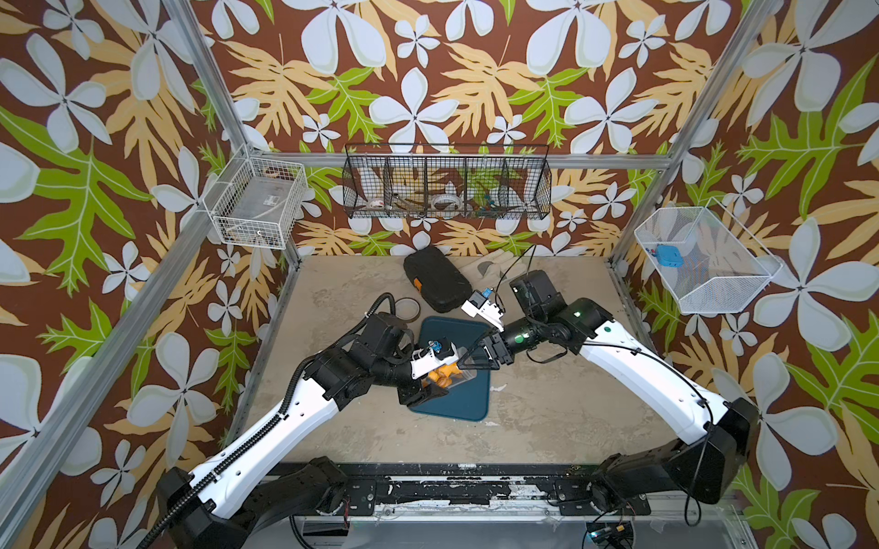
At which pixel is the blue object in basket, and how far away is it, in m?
(666, 255), 0.877 m
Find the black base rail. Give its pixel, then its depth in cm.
(362, 489), 76.5 cm
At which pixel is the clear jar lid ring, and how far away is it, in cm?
(407, 308), 109.2 cm
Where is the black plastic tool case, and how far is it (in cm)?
(433, 274), 110.3 cm
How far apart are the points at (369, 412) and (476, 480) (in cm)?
31.1
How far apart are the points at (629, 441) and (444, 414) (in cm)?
46.6
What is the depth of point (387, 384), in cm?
59.7
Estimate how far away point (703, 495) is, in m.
0.439
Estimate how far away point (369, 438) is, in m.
0.844
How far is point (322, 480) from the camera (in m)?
0.646
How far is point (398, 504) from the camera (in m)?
0.748
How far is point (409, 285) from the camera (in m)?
1.154
